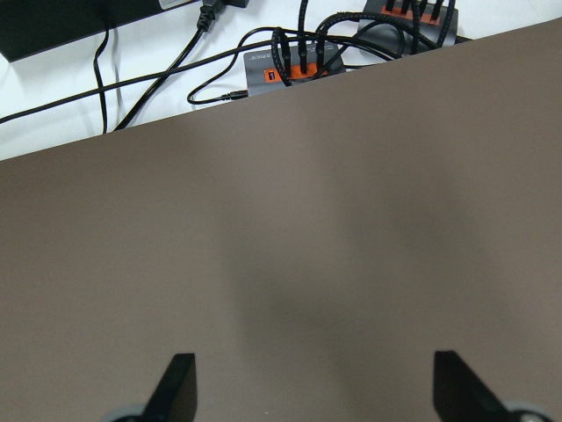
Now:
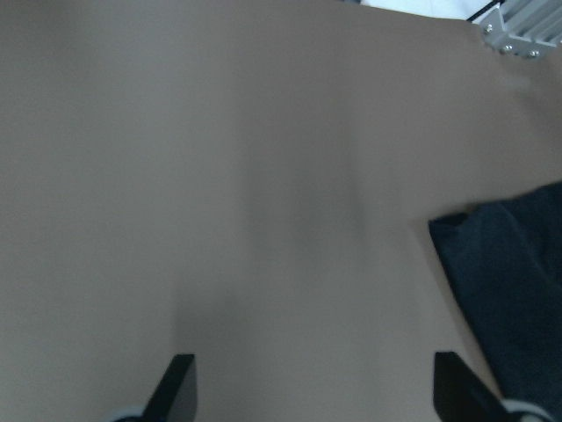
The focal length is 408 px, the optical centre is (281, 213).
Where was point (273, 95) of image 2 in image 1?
[350, 141]
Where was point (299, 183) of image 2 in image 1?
[402, 229]
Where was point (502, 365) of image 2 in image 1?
out of view
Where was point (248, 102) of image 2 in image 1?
[325, 155]
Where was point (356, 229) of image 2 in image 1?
[480, 268]
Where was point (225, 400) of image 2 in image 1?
out of view
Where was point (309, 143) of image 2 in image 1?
[401, 183]
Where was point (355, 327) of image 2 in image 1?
[508, 384]
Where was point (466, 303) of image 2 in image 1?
out of view
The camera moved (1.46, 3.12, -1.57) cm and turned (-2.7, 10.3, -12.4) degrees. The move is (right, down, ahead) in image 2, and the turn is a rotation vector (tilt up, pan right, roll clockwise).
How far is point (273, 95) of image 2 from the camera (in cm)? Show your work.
In image 1: (350, 141)
Lens distortion: small
With the camera's turn undone = (350, 141) rotated by (2.7, -10.3, 12.4) degrees = (293, 131)
Parallax in y = 131 - 95 = 36 px
Pixels from centre = 131 - 213 = -82 px
Depth = (focal length · move down - pixels from centre · move ahead) / parallax = (408 · 3.12 - (-82) · (-1.57)) / 36 = (1272.96 - 128.74) / 36 = 1144.22 / 36 = 31.8 cm
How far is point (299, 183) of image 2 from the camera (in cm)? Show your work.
In image 1: (402, 229)
Lens distortion: small
With the camera's turn undone = (402, 229) rotated by (2.7, -10.3, 12.4) degrees = (322, 227)
Parallax in y = 227 - 183 = 44 px
Pixels from centre = 227 - 213 = 14 px
Depth = (focal length · move down - pixels from centre · move ahead) / parallax = (408 · 3.12 - 14 · (-1.57)) / 44 = (1272.96 - (-21.98)) / 44 = 1294.94 / 44 = 29.4 cm
